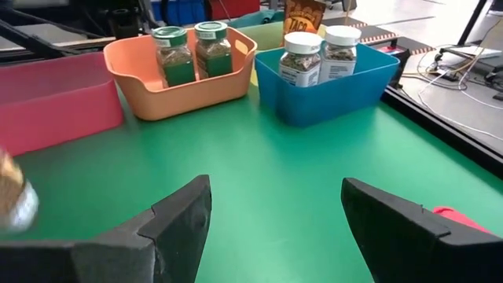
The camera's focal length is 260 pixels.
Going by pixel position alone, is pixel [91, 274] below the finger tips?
yes
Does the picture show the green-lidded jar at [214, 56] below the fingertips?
no
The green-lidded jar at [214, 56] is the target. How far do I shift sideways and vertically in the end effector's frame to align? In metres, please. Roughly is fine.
0.07 m to the left / 0.05 m up
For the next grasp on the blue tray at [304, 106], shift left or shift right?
right
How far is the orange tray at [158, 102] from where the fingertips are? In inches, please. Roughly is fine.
11 in
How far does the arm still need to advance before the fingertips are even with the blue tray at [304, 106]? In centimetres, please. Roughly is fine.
22 cm
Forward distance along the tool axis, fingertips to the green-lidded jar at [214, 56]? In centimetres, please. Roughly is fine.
27 cm
